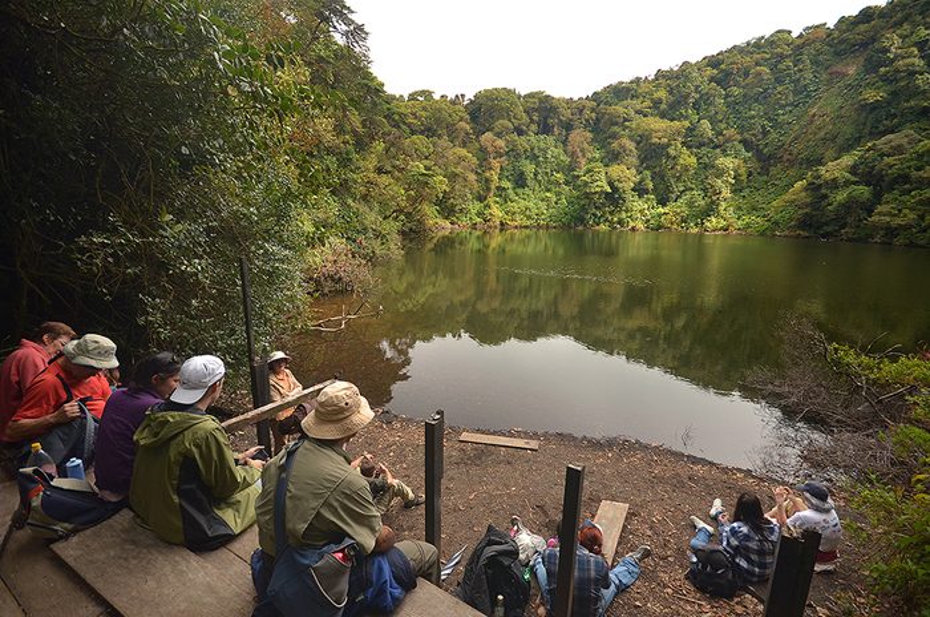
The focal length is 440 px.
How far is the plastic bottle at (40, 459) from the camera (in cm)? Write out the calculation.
Edge pixels: (31, 443), (56, 476)
Actual size ≈ 24.8 cm
Size in pixels = √((56 - 31)² + (476 - 443)²) = 41 px
Depth = focal length · actual size / size in pixels = 440 · 24.8 / 41 = 266.1 cm
